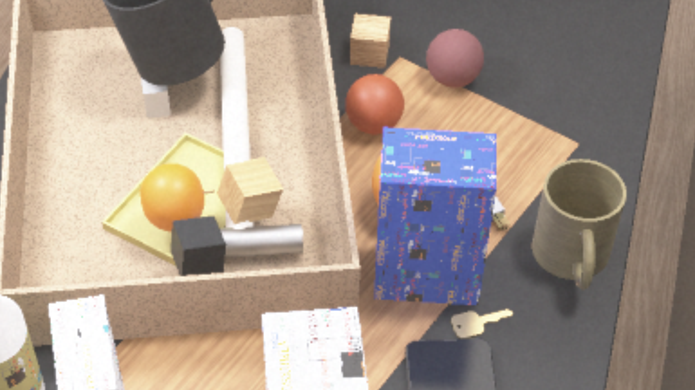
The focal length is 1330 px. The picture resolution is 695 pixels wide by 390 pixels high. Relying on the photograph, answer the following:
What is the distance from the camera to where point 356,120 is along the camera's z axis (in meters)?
1.270

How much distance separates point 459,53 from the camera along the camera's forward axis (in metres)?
1.300

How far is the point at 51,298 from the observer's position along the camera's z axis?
1.084 metres

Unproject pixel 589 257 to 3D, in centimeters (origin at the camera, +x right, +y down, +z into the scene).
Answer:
(20.3, 5.2, 111.9)

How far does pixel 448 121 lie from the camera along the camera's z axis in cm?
131.1

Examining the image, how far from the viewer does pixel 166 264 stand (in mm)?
1187

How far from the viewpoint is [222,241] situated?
3.681 ft

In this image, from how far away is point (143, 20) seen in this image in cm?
121.3

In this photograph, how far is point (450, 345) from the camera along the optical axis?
1127 mm

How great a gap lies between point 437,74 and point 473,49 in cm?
4.2

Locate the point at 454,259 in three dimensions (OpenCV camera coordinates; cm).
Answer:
(8.9, 5.4, 111.8)

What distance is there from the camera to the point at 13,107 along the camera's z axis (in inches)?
47.94

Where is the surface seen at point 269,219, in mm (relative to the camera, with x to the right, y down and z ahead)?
(-71, 23, 1223)
